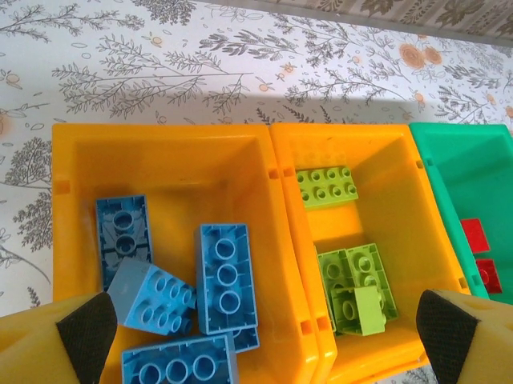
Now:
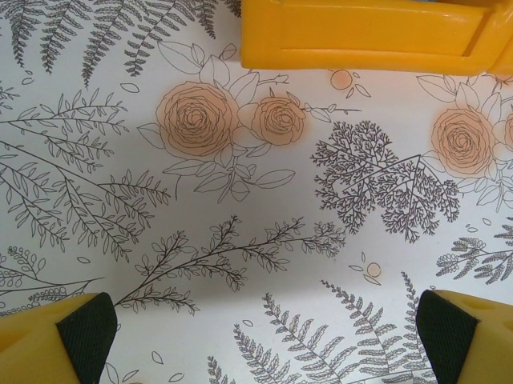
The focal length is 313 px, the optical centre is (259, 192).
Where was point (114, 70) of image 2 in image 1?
out of view
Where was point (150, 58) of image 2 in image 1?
out of view
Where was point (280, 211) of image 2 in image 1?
out of view
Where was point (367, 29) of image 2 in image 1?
out of view
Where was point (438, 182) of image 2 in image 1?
out of view
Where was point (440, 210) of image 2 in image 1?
out of view
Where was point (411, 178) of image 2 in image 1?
out of view
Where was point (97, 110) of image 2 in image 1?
out of view
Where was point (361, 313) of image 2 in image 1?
out of view
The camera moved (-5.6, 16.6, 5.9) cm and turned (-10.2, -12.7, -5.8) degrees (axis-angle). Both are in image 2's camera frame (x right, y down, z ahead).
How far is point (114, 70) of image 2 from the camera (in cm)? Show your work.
In image 1: out of view, so can't triangulate
Depth by eye ≈ 15.3 cm
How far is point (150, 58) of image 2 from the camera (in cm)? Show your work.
In image 1: out of view, so can't triangulate
Depth by eye ≈ 15.6 cm
